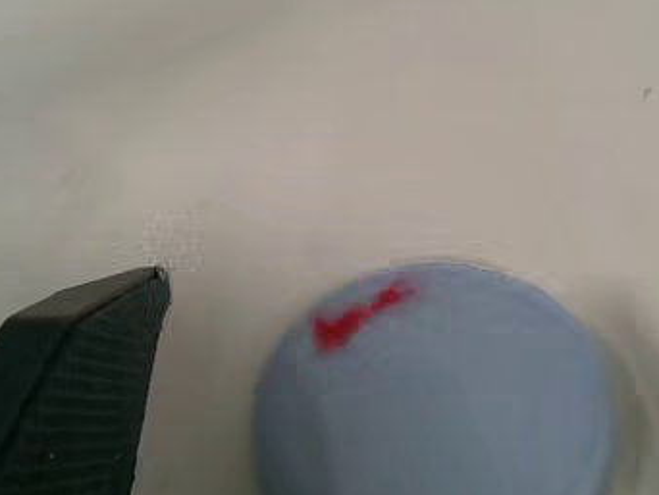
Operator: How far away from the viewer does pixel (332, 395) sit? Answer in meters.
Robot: From the viewpoint of this photo, pixel (332, 395) is 0.096 meters away.
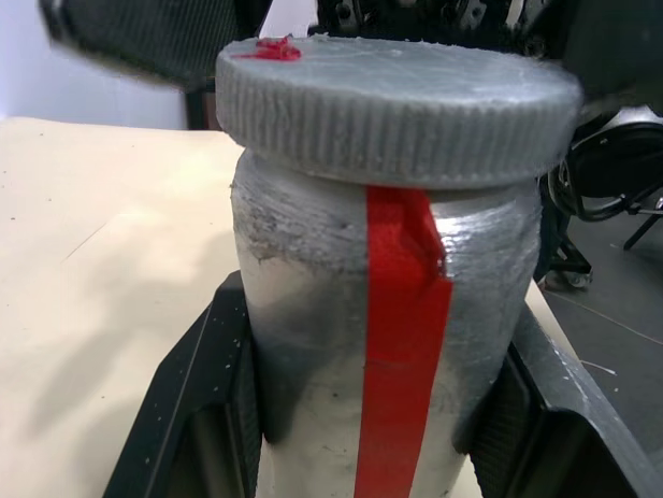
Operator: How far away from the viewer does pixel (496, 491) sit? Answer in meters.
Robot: From the viewpoint of this photo, pixel (496, 491) is 0.064 meters away.
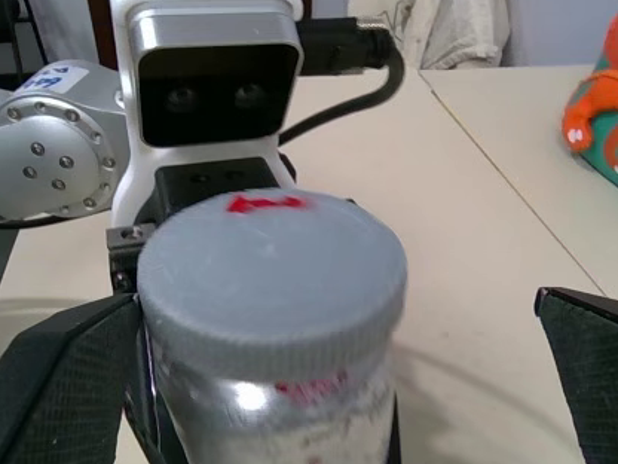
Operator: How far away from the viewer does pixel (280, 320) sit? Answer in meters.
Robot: From the viewpoint of this photo, pixel (280, 320) is 0.087 meters away.
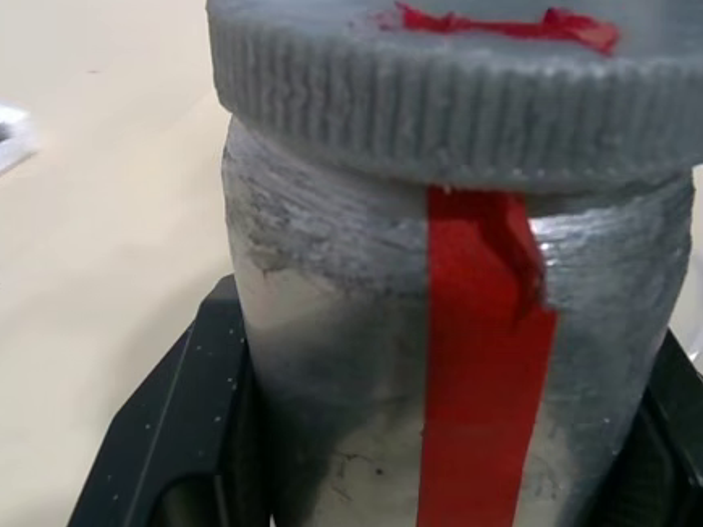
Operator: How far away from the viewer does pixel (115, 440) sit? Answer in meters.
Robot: From the viewpoint of this photo, pixel (115, 440) is 0.062 meters away.
